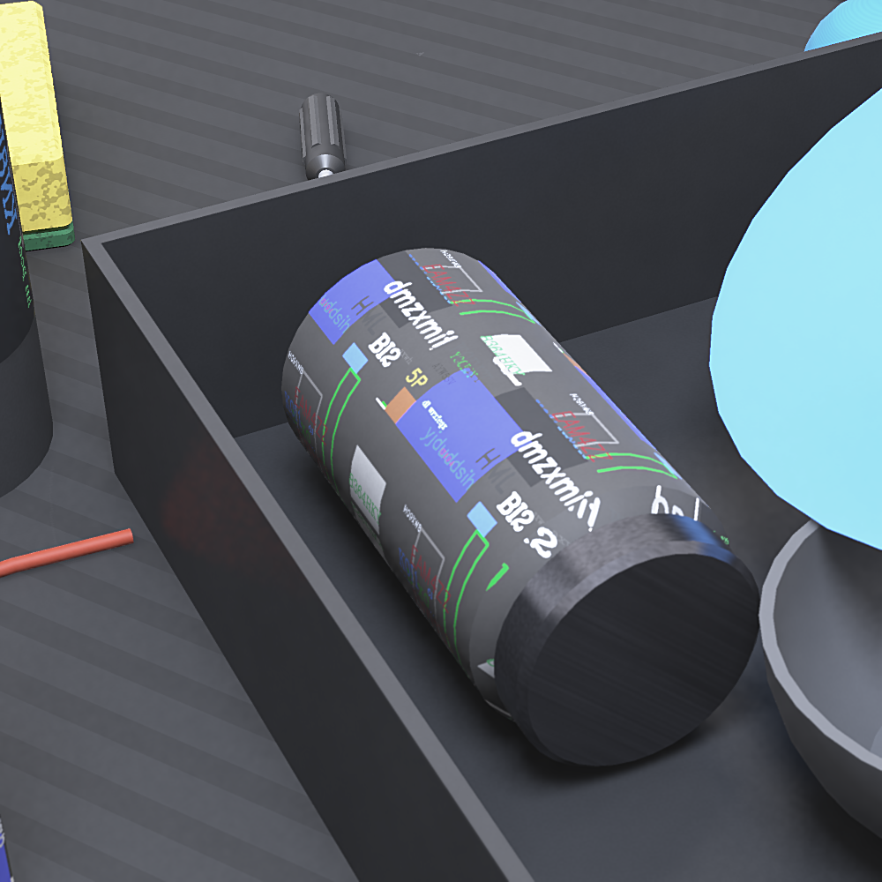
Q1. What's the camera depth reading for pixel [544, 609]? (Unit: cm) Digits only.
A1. 52.9

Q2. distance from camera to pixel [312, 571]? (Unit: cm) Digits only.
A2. 51.5

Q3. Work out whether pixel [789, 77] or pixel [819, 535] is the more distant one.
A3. pixel [789, 77]

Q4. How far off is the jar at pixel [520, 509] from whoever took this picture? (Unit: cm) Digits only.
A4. 54.4

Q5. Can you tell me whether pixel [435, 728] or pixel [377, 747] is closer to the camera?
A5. pixel [377, 747]

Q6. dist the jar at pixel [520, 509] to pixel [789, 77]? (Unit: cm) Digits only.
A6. 20.8

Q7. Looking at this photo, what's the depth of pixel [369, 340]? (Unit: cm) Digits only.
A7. 60.3

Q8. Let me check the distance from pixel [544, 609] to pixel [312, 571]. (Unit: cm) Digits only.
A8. 5.2

